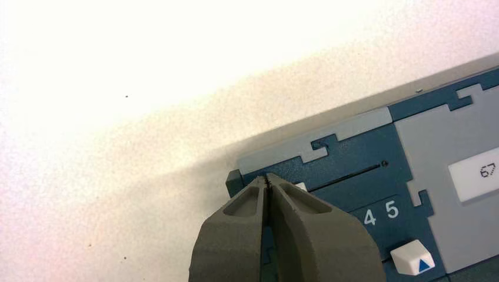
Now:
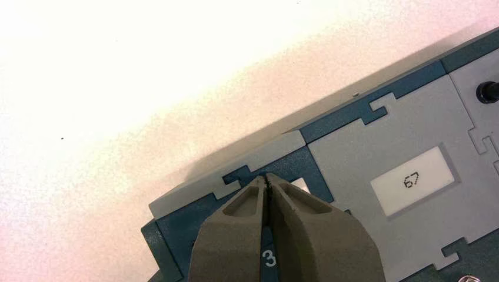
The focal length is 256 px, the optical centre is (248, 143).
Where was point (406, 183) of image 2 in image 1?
[482, 172]
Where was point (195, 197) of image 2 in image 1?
[283, 157]
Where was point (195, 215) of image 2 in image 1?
[281, 175]
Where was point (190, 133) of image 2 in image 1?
[251, 108]
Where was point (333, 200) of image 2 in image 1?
[412, 178]
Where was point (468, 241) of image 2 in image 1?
out of view
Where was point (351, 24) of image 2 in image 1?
[418, 26]
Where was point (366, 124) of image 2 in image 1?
[451, 110]
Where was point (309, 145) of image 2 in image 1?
[396, 123]
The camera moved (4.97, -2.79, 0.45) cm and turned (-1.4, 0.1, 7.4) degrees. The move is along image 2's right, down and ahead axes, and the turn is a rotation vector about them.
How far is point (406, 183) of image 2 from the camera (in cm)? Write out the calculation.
In image 1: (482, 172)
Lens distortion: small
Corrected for the turn = (482, 172) rotated by (1.4, -0.1, -7.4) degrees = (482, 135)
Parallax in x = 482 - 406 = 76 px
Pixels from centre = 482 - 248 = 234 px
Depth = (focal length × move right - pixels from centre × move ahead) / parallax = (256 × 4.97 - 234 × 0.45) / 76 = (1272.32 - 105.3) / 76 = 1167.02 / 76 = 15.4 cm
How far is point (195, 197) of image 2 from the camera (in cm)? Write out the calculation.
In image 1: (283, 157)
Lens distortion: small
Corrected for the turn = (283, 157) rotated by (1.4, -0.1, -7.4) degrees = (284, 146)
Parallax in x = 284 - 195 = 89 px
Pixels from centre = 284 - 248 = 36 px
Depth = (focal length × move right - pixels from centre × move ahead) / parallax = (256 × 4.97 - 36 × 0.45) / 89 = (1272.32 - 16.2) / 89 = 1256.12 / 89 = 14.1 cm
